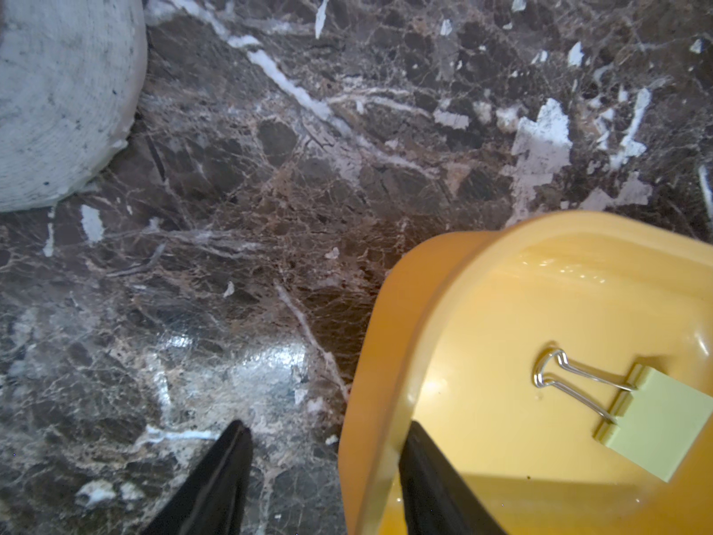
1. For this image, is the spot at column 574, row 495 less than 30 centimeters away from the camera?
Yes.
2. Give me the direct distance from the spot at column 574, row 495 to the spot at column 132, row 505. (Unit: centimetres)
25.2 centimeters.
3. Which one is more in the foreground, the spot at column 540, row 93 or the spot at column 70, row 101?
The spot at column 70, row 101.
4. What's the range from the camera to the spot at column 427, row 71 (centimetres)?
13.5 centimeters.
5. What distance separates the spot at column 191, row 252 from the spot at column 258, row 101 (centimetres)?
6.5 centimeters.
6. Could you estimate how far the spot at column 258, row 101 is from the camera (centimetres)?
11.8 centimeters.
